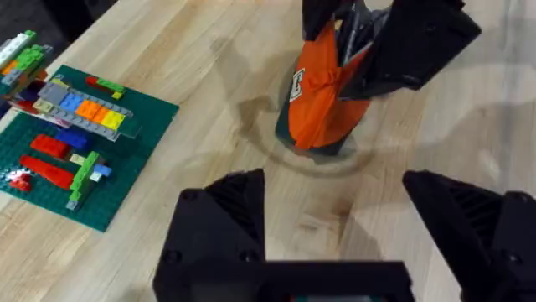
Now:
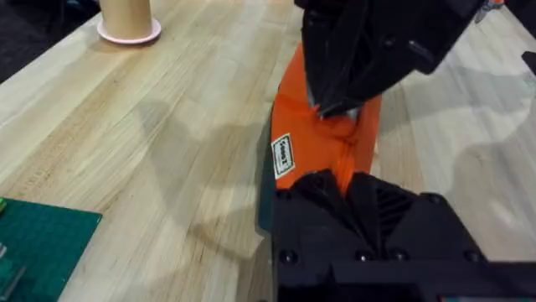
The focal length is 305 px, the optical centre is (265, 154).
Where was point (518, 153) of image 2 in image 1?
[529, 114]
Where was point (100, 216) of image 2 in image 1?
[178, 107]
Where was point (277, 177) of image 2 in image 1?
[291, 100]
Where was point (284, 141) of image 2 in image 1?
[300, 74]
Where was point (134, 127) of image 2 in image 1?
[204, 47]
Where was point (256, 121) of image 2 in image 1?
[294, 54]
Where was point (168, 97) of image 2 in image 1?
[231, 25]
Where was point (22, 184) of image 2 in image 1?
[132, 78]
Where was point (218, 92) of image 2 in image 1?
[270, 25]
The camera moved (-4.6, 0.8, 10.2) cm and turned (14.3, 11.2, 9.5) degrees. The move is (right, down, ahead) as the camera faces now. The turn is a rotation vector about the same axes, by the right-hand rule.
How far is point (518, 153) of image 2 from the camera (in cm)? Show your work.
Same point in image 1: (529, 114)
Lens distortion: small
Corrected for the turn = (529, 114) rotated by (-14.3, -11.2, -9.5) degrees = (433, 158)
Shift in x = 433 − 518 = -85 px
Pixels from centre = 433 − 265 = 168 px
Depth = (focal length × move right − pixels from centre × move ahead) / shift = (305 × (-4.6) − 168 × 10.2) / (-85) = (-1403 − 1713.6) / (-85) = -3116.6 / (-85) = 36.7 cm
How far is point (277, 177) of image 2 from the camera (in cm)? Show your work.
Same point in image 1: (291, 100)
Lens distortion: small
Corrected for the turn = (291, 100) rotated by (-14.3, -11.2, -9.5) degrees = (228, 178)
Shift in x = 228 − 277 = -49 px
Pixels from centre = 228 − 265 = -37 px
Depth = (focal length × move right − pixels from centre × move ahead) / shift = (305 × (-4.6) − (-37) × 10.2) / (-49) = (-1403 − (-377.4)) / (-49) = -1025.6 / (-49) = 20.9 cm
